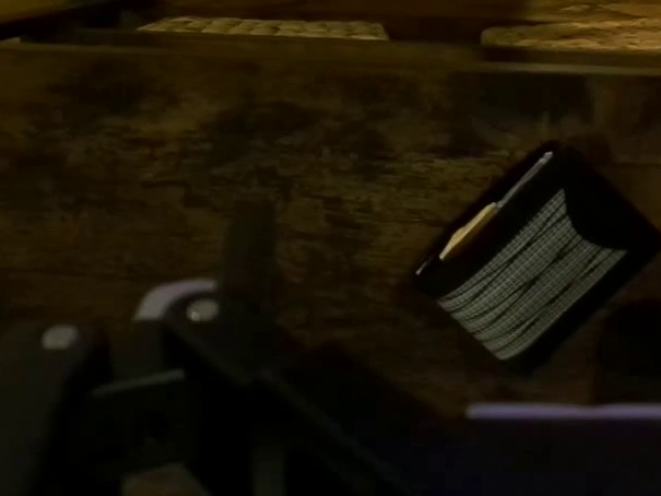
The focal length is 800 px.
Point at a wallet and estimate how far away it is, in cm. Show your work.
Pixel: (541, 261)
Edges: (463, 329), (610, 183)
Size in the image = sqrt((610 - 463)**2 + (329 - 183)**2) = 207 px
True size ~ 11.4 cm
Distance = focal length * true size / size in the image = 800 * 11.4 / 207 = 44.1 cm
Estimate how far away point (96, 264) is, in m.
0.467
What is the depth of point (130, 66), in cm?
43.7
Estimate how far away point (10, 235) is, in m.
0.463
